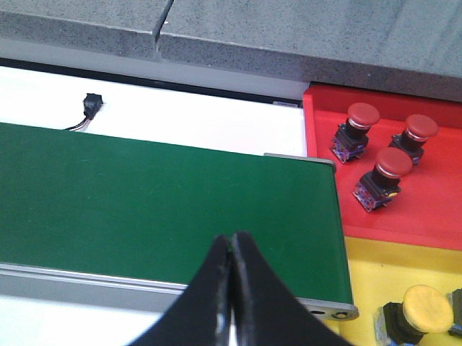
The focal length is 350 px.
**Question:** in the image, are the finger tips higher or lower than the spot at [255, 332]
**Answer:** higher

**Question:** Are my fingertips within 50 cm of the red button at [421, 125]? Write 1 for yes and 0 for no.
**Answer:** 1

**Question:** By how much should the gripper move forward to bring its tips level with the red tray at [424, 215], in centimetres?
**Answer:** 28.4 cm

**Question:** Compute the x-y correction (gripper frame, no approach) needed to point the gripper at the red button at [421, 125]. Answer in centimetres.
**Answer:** 22.1 cm right; 3.4 cm down

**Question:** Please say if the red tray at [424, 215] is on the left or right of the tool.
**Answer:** right

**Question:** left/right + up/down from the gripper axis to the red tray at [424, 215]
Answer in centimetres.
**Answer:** 22.8 cm right; 13.7 cm down

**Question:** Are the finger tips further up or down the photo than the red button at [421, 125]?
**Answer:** down

